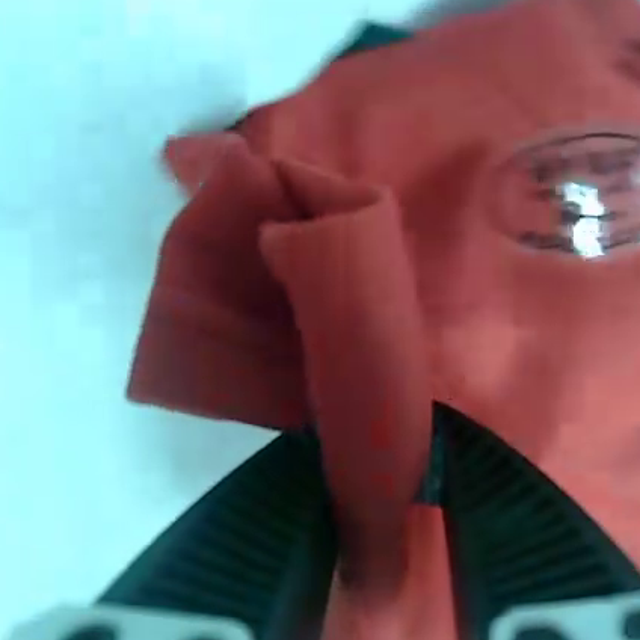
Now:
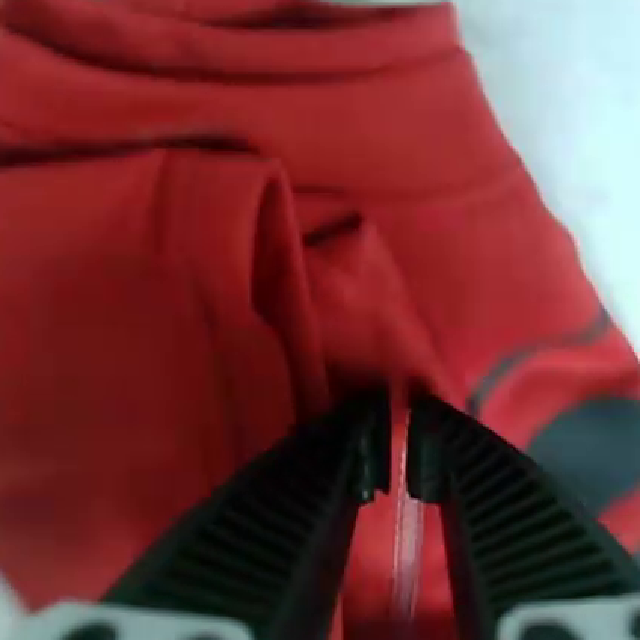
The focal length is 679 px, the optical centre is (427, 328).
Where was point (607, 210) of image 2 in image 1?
out of view
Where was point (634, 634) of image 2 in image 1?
on the gripper
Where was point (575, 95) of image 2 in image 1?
out of view
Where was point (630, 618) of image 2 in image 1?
on the gripper
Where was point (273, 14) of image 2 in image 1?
out of view
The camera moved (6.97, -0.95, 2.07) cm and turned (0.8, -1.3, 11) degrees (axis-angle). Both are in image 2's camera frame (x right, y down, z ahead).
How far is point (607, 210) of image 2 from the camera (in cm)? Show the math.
Match in image 1: out of view, so can't triangulate
Estimated depth ~ 14.2 cm
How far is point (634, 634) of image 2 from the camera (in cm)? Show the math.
Match in image 1: it moves with the camera, so can't triangulate
Estimated depth ~ 7.6 cm
